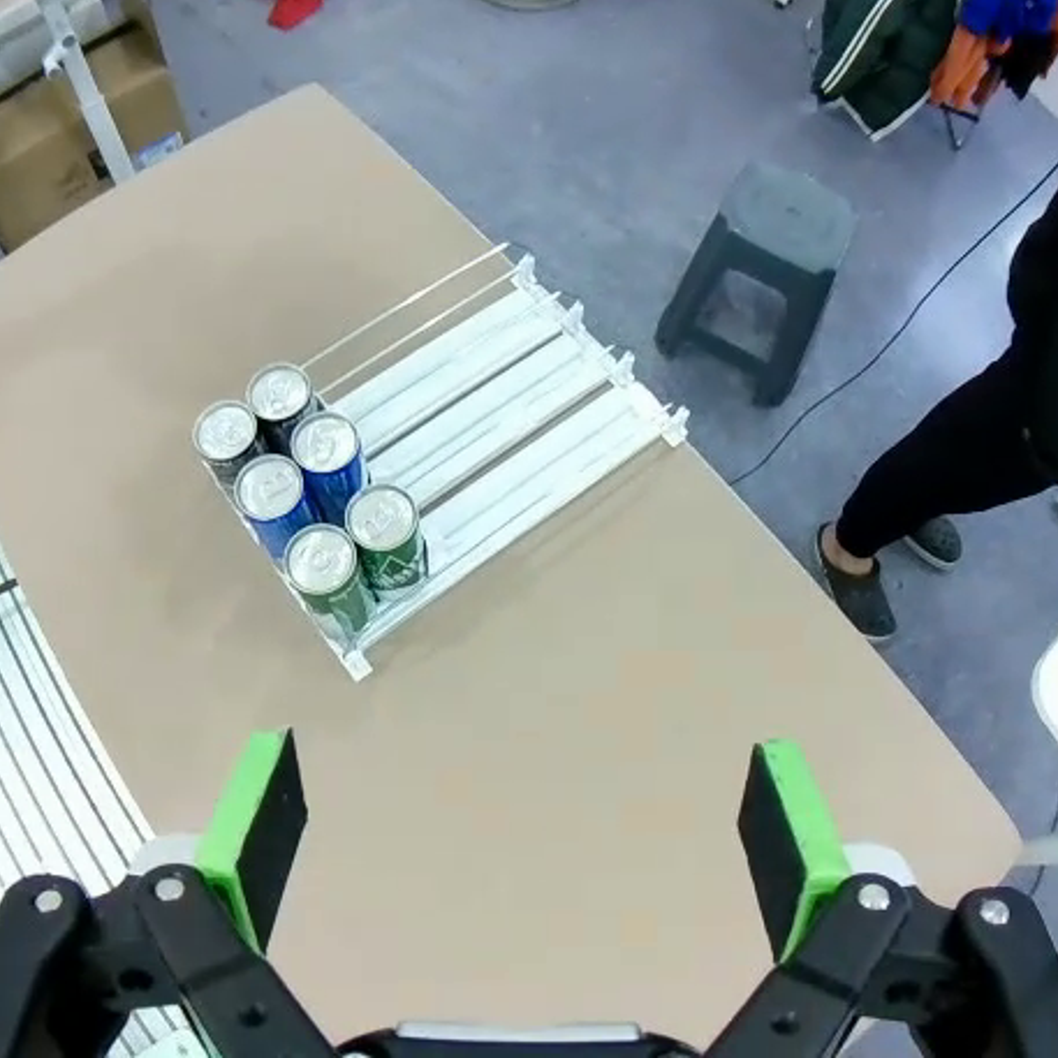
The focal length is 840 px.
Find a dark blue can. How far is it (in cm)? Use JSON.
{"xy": [274, 508], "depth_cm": 58.9}
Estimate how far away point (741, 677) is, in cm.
69.1
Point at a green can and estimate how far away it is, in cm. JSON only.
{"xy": [383, 524], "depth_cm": 58.8}
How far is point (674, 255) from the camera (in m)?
1.986
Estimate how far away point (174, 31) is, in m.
2.310
